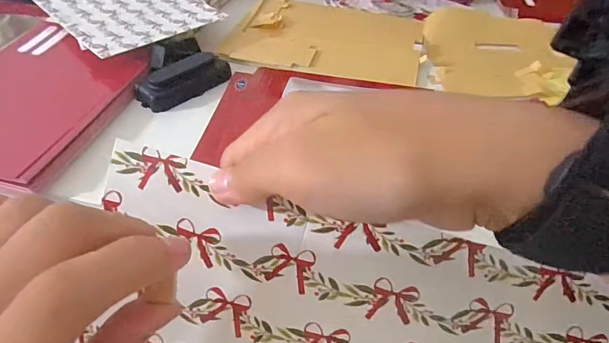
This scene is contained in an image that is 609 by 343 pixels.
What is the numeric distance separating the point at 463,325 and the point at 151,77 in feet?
1.277

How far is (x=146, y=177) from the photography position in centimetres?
16.6

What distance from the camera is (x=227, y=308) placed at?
0.548ft

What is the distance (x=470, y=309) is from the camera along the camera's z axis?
169mm

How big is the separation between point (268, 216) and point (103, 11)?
1.605 feet

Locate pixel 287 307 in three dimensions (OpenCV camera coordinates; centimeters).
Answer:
(-0.7, 5.7, 16.6)

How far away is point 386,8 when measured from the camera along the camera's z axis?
0.617m

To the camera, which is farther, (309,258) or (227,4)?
(227,4)

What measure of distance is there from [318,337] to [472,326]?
0.213 ft

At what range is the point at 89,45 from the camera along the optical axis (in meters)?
0.447

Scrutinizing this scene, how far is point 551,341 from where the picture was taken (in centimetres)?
17.4

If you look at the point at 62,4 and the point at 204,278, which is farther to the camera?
the point at 62,4

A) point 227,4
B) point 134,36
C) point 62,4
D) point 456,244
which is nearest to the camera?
point 456,244

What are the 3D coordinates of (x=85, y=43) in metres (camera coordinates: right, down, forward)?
(-0.251, -0.146, 0.448)

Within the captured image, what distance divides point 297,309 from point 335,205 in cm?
6.9

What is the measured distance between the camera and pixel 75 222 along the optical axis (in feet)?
0.345

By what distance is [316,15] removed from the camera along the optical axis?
576mm

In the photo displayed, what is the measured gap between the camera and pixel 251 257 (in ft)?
0.541

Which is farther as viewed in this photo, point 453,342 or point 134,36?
point 134,36

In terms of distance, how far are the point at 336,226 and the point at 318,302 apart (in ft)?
0.108

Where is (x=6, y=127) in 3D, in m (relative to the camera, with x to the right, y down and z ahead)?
(-0.332, -0.049, 0.433)

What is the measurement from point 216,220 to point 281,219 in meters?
0.028

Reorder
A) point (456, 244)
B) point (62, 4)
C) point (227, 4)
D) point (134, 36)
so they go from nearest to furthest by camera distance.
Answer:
point (456, 244) < point (134, 36) < point (62, 4) < point (227, 4)
